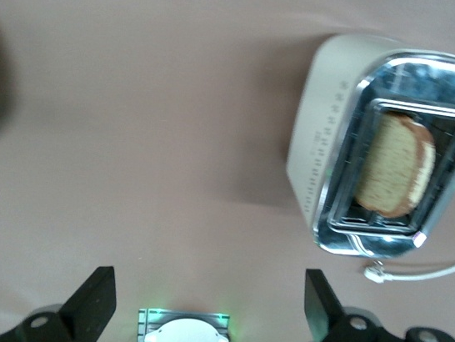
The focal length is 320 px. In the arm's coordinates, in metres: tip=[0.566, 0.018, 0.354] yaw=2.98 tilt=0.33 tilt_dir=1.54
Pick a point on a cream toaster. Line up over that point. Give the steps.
Cream toaster: pixel (320, 141)
Where the gripper would land: (214, 98)
Offset right in the image ≈ 0.125 m
Offset up in the image ≈ -0.021 m
Image right, in the arm's axes = (cos(yaw), sin(yaw)) = (cos(2.98), sin(2.98)) = (-0.987, 0.161)
Image up, in the arm's axes = (-sin(yaw), cos(yaw)) = (-0.161, -0.987)
Move = offset right × image right + offset up × image up = 0.125 × (-0.987, 0.161) + (-0.021) × (-0.161, -0.987) = (-0.120, 0.041) m
New position = tip + move = (0.566, 0.018) + (-0.120, 0.041) = (0.446, 0.059) m
Distance to move = √((-0.120)² + 0.041²) = 0.127 m
Lined up already (within 0.02 m)? 0.127 ≥ 0.02, so no
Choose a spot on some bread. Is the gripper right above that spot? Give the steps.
Bread: pixel (395, 165)
Where the gripper would land: (214, 98)
Offset right in the image ≈ 0.181 m
Offset up in the image ≈ -0.020 m
Image right, in the arm's axes = (cos(yaw), sin(yaw)) = (cos(2.98), sin(2.98)) = (-0.987, 0.161)
Image up, in the arm's axes = (-sin(yaw), cos(yaw)) = (-0.161, -0.987)
Move = offset right × image right + offset up × image up = 0.181 × (-0.987, 0.161) + (-0.020) × (-0.161, -0.987) = (-0.175, 0.049) m
New position = tip + move = (0.566, 0.018) + (-0.175, 0.049) = (0.391, 0.067) m
Distance to move = √((-0.175)² + 0.049²) = 0.182 m
Lined up (within 0.02 m)? 0.182 ≥ 0.02, so no
